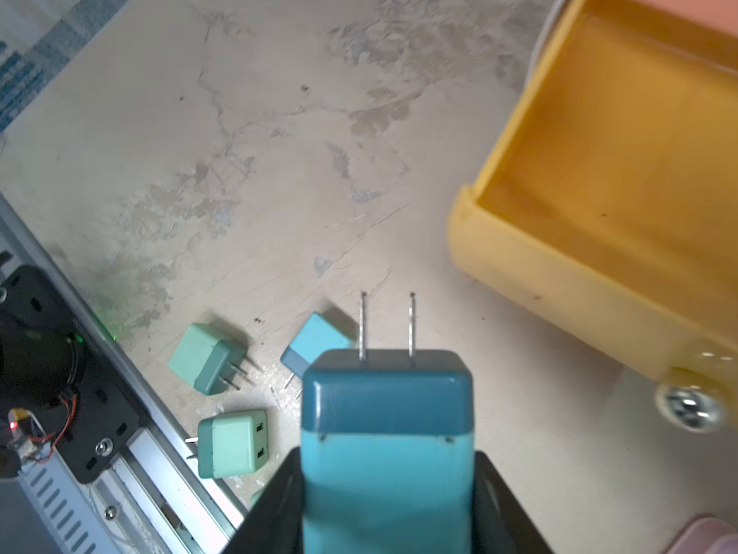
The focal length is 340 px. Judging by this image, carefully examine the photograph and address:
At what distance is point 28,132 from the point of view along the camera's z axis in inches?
15.73

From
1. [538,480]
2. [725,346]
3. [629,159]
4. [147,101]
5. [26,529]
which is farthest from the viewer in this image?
[147,101]

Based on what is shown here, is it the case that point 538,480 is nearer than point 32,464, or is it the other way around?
point 538,480

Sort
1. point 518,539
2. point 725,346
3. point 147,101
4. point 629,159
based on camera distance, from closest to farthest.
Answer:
point 518,539 < point 725,346 < point 629,159 < point 147,101

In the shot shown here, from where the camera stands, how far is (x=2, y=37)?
41.0 centimetres

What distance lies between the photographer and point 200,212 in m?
0.343

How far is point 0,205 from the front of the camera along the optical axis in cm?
38.5

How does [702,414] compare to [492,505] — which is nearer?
[492,505]

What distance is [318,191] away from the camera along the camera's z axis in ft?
1.065

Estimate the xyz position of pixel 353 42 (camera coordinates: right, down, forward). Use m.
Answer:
(-0.015, -0.221, 0.347)

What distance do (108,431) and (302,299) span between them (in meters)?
0.195

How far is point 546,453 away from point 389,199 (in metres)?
0.231

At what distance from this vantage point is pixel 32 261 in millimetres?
365

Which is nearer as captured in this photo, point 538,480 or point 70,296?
point 538,480

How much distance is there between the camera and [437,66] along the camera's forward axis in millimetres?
326

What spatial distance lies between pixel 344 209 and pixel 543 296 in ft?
0.686

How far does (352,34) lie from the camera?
1.146ft

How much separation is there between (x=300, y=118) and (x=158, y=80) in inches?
6.76

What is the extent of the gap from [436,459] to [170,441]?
12.27 inches

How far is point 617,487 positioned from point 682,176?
20.5cm

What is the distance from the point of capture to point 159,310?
0.332 meters

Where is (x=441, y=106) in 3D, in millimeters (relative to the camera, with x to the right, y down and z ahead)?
(69, -149, 318)

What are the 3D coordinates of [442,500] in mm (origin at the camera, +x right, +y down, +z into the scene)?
(17, 48, 77)
